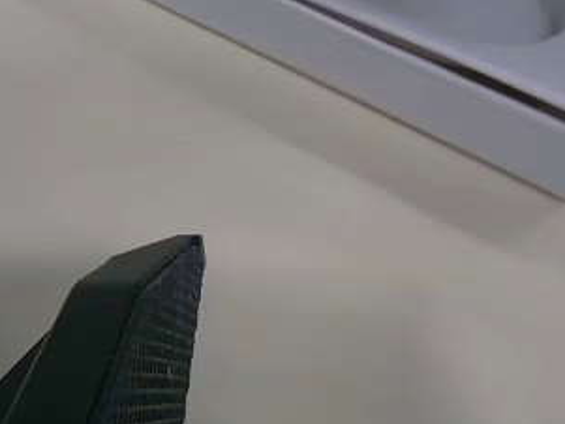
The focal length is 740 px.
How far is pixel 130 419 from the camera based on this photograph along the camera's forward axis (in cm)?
7.0

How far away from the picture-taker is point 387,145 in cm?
18.3

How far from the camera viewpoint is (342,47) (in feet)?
0.610

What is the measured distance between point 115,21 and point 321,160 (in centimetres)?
6.8

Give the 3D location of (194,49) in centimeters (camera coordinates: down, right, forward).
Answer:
(-4.3, -2.3, 19.3)

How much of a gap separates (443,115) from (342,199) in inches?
1.42

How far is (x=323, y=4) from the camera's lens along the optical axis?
19.0 centimetres

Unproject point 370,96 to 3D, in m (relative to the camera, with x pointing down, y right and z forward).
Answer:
(-0.030, 0.023, 0.190)

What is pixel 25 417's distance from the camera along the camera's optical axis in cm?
6.4

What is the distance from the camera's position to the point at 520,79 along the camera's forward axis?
0.181 meters

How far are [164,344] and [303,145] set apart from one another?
103 mm

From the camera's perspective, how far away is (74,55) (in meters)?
0.187

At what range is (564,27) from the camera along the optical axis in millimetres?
202

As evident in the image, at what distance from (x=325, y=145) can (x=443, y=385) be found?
66mm

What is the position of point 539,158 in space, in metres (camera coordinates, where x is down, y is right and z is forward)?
(-0.013, 0.063, 0.178)

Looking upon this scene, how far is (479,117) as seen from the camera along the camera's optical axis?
17.9cm
